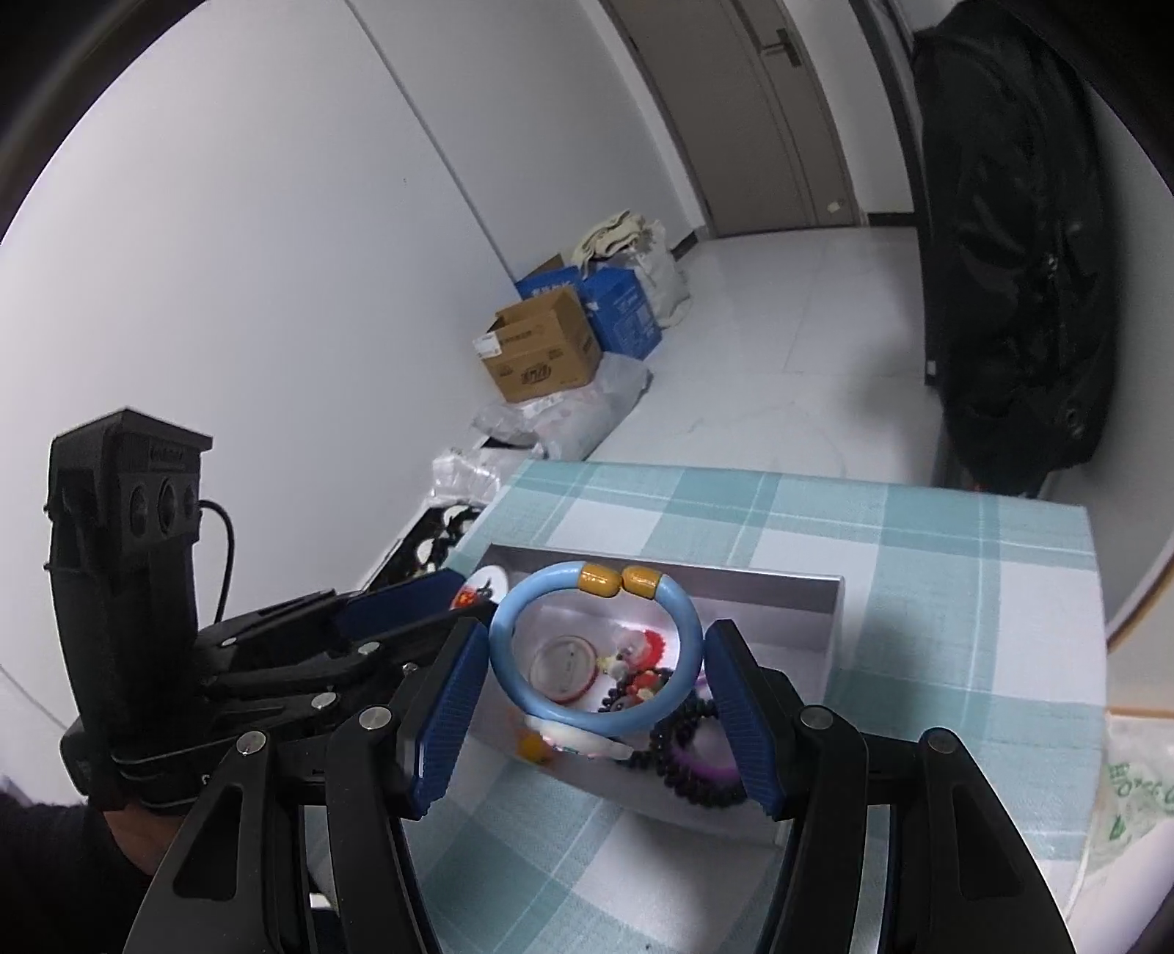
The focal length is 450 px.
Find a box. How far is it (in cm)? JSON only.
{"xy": [540, 346], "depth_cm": 105.2}
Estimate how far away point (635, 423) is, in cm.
114.0
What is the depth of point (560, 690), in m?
0.226
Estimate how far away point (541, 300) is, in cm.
108.2
